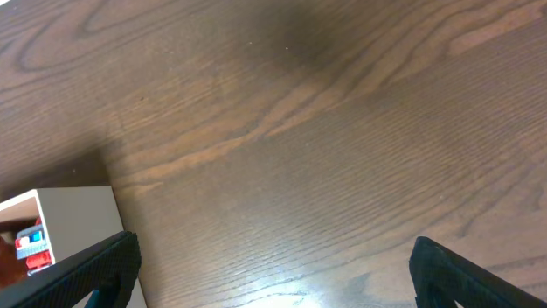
the spot at (246, 11) depth (from camera): 14.0 in.
the spot at (366, 94) depth (from camera): 12.7 in.
the spot at (100, 278) depth (from camera): 3.0 in.
